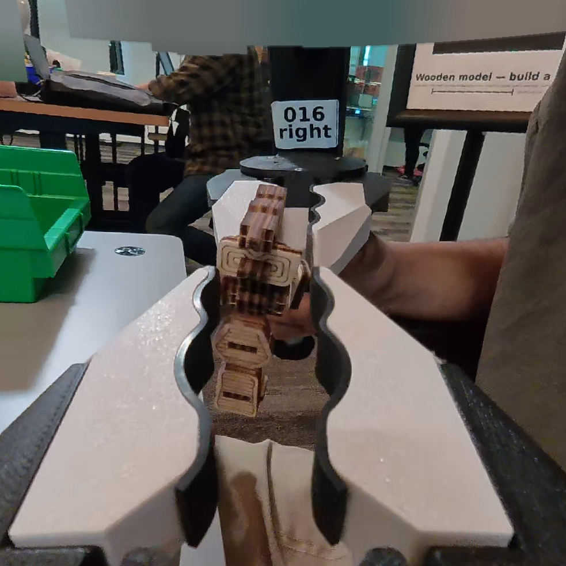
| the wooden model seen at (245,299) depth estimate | 5.4 inches |
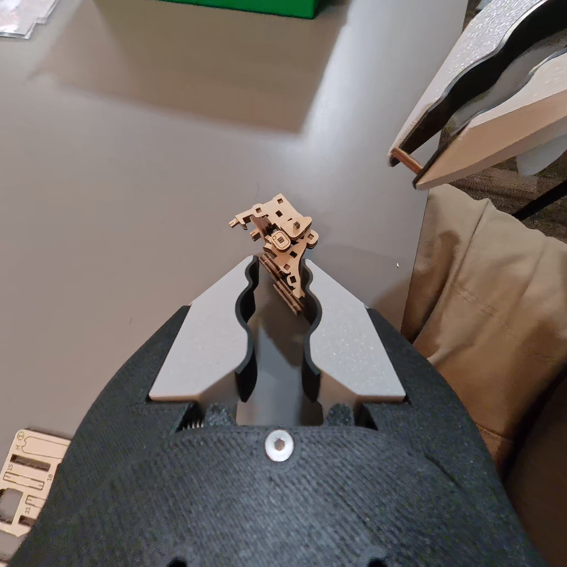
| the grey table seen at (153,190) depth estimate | 7.7 inches |
